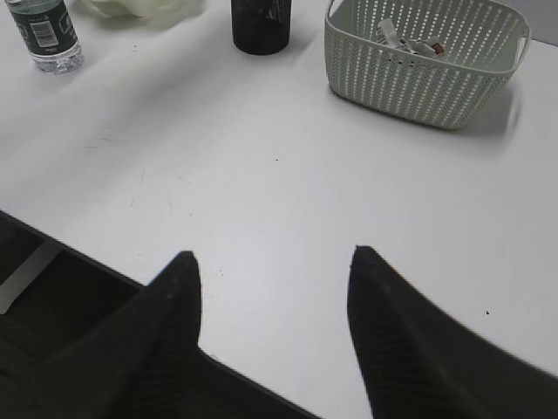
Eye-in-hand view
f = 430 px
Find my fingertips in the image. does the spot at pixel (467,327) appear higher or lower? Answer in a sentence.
The spot at pixel (467,327) is lower in the image.
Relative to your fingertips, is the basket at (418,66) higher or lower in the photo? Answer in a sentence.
In the photo, the basket at (418,66) appears higher than the fingertips.
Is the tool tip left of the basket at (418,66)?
Yes
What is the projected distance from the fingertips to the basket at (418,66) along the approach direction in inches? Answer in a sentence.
The fingertips would draw level with the basket at (418,66) after a forward move of 13.2 inches.
